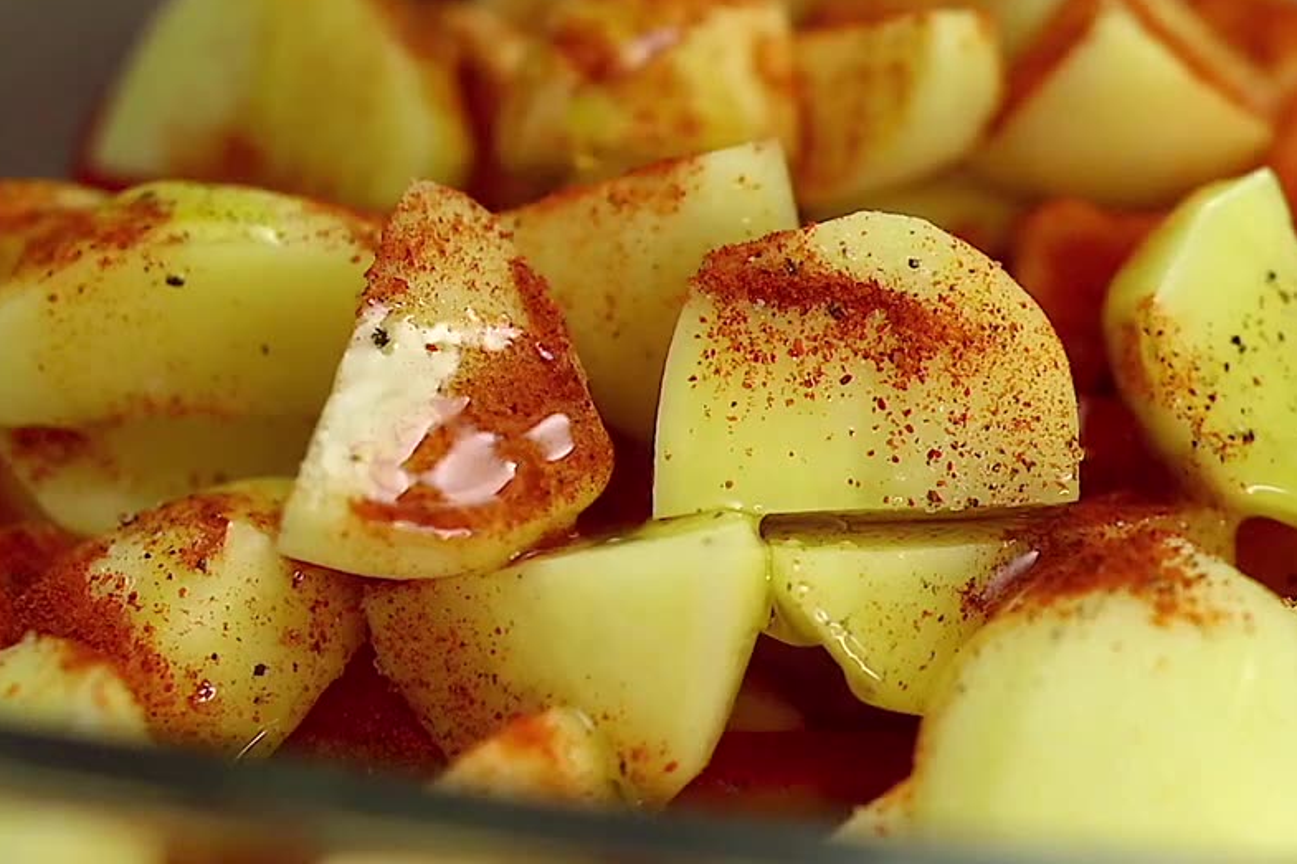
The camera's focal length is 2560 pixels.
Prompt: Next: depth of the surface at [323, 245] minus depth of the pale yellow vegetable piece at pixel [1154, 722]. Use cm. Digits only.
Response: 4.3

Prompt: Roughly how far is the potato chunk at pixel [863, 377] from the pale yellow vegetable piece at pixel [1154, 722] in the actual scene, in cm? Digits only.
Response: 4.3

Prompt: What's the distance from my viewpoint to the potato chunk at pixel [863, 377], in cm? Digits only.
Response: 21.7

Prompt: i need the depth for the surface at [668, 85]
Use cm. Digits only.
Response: 26.0

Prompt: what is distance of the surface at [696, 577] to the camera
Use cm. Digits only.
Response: 20.5

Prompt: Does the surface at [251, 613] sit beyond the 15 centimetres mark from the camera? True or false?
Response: True.

